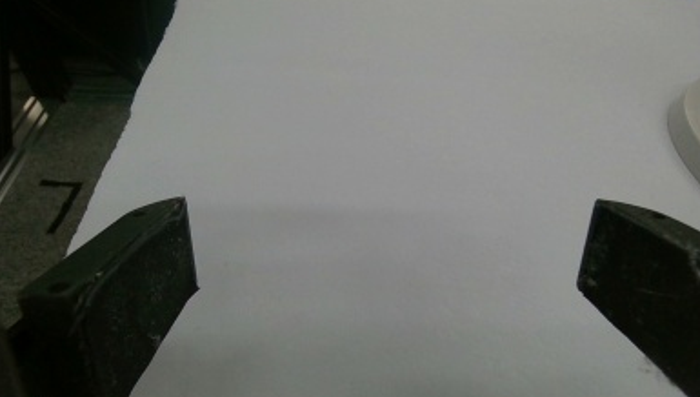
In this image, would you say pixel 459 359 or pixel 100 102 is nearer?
pixel 459 359

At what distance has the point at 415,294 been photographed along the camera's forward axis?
0.144 meters

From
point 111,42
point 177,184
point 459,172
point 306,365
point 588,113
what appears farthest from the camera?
point 111,42

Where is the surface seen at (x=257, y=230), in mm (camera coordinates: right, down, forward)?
(-36, 13, 154)

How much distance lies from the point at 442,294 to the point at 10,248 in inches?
46.73

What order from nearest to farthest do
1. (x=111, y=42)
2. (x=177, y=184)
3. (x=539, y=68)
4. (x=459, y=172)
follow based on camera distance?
(x=177, y=184) < (x=459, y=172) < (x=539, y=68) < (x=111, y=42)

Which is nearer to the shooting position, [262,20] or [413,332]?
[413,332]

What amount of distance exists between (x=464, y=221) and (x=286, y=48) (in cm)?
15.3

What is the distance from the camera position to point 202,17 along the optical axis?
0.838 feet

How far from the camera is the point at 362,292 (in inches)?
5.60

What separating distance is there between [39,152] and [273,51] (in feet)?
4.194

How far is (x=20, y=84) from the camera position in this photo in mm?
1296

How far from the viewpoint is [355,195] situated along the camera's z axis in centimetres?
17.2

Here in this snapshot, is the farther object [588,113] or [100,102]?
[100,102]

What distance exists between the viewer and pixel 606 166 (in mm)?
207

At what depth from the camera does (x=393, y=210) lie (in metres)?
0.170

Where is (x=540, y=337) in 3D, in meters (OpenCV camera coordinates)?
(0.067, 0.049, 0.139)

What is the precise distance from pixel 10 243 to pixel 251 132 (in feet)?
3.661

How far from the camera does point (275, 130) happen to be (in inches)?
7.61

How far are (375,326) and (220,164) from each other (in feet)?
0.317

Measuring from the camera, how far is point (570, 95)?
25.1 cm

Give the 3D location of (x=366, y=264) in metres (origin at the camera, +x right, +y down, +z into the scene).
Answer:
(0.006, 0.025, 0.150)
